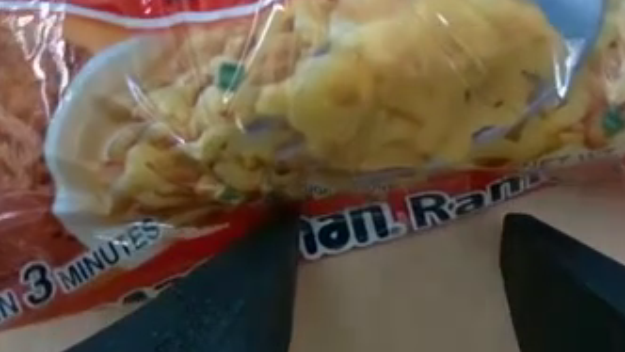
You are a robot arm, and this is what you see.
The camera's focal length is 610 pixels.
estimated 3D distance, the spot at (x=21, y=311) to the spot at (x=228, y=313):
5.0 centimetres.
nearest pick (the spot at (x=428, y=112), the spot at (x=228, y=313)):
The spot at (x=228, y=313).
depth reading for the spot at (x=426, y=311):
11.0 centimetres.
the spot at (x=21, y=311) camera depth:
10.3 centimetres.
